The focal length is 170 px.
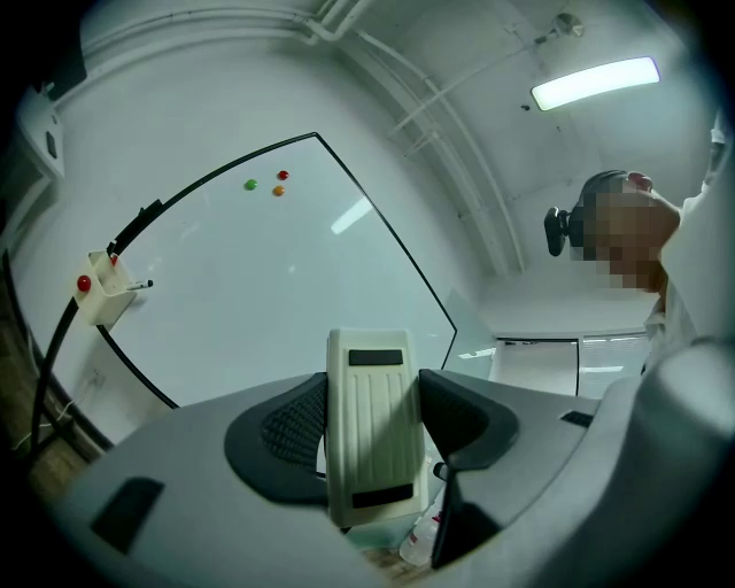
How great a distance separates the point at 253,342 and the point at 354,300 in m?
0.33

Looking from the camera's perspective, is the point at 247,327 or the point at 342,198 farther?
the point at 342,198

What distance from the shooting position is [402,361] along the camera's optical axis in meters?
0.10

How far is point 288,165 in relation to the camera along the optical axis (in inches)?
18.38

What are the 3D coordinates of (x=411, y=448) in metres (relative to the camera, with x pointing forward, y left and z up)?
(0.071, -0.022, -0.082)

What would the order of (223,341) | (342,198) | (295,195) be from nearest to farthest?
(223,341)
(295,195)
(342,198)

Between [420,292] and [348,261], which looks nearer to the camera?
[348,261]

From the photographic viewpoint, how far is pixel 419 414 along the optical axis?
0.08 meters

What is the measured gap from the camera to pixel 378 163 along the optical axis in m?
1.30

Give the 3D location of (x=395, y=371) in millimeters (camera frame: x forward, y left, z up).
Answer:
(92, -15, -45)

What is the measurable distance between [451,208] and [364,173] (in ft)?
4.39

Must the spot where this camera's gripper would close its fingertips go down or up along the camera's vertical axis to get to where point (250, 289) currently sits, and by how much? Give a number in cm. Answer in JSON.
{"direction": "up", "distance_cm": 5.8}

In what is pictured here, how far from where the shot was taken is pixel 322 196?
0.53 m

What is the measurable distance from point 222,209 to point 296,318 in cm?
36.5

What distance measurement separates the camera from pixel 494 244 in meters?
1.83

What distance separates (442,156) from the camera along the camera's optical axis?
1480 mm

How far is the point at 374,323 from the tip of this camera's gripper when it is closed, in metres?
0.51

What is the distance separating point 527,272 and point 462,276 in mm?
1012

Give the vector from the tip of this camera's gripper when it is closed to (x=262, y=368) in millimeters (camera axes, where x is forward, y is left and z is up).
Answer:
(274, 284, -144)

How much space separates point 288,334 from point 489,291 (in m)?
2.51

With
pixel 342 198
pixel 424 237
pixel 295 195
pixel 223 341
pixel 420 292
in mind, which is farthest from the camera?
pixel 424 237

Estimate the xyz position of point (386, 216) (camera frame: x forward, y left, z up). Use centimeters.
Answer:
(128.0, -13.0, 58.6)

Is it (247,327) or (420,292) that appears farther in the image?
(420,292)

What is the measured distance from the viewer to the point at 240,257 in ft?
1.25

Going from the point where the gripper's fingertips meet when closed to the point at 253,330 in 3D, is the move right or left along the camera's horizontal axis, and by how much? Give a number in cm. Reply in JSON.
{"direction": "left", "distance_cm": 30.2}

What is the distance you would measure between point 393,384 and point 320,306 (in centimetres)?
44.4

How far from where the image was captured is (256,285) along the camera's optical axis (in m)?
0.40
